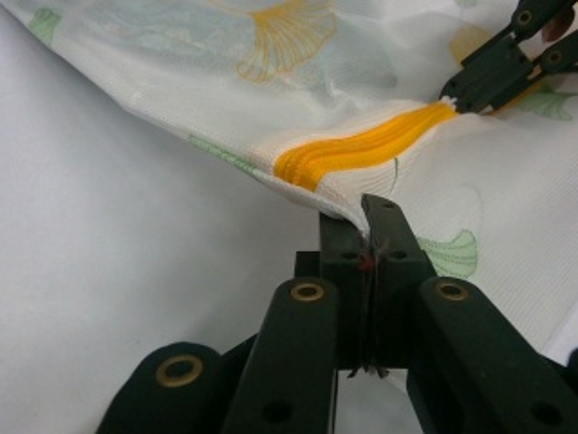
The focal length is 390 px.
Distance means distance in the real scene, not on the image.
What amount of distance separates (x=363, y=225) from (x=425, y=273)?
2.0 cm

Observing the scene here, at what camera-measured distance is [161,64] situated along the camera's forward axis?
0.571 feet

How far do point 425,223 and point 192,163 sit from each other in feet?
0.33

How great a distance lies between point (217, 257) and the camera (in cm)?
14.6

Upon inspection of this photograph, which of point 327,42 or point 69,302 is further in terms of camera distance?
point 327,42

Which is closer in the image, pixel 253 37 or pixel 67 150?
pixel 67 150

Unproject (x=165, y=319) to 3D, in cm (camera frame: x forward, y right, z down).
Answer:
(13.4, -4.1, 3.4)

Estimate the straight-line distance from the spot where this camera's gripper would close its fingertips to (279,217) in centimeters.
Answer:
4.8

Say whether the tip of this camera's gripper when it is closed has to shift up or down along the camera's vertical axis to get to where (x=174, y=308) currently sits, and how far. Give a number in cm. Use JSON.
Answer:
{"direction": "down", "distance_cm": 2.3}

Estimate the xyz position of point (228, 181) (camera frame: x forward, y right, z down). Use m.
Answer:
(0.161, -0.024, -0.014)

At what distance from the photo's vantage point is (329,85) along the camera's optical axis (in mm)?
193

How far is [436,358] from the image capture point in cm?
6.3

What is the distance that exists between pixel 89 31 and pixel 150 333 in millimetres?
128

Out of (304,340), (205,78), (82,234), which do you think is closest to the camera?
(304,340)

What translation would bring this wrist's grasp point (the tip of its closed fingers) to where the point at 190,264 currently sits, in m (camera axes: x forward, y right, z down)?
(0.031, -0.054, 0.010)

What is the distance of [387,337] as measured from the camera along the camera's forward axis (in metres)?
0.08

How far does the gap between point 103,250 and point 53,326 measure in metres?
0.03

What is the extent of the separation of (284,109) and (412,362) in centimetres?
13.6

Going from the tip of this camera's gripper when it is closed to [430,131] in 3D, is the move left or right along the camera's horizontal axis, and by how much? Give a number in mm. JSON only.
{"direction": "right", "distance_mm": 49}

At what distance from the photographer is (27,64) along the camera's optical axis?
180mm

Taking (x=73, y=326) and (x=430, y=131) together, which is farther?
(x=430, y=131)

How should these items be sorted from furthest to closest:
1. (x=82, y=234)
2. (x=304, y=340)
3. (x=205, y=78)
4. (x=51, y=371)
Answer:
1. (x=205, y=78)
2. (x=82, y=234)
3. (x=51, y=371)
4. (x=304, y=340)

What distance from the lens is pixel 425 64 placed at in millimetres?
205

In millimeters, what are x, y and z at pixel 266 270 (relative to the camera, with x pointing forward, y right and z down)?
(145, -8, 20)

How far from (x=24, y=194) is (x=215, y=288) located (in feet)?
0.26

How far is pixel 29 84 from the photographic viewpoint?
175mm

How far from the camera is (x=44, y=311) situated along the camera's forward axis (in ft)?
0.43
